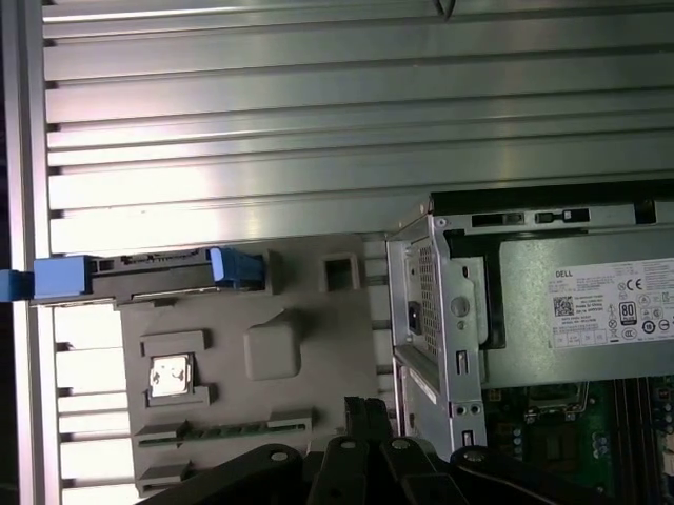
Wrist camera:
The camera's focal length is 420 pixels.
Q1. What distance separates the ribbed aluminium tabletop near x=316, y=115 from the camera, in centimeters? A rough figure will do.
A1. It's about 38 centimeters away.

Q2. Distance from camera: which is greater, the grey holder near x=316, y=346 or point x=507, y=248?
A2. The grey holder near x=316, y=346 is further.

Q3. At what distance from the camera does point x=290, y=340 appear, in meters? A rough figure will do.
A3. It's 0.23 meters away.

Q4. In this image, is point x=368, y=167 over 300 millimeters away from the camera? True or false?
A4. True.

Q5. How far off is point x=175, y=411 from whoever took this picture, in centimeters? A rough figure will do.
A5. Looks like 36 centimeters.

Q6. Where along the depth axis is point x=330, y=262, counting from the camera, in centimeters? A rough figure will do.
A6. I'd say 34 centimeters.

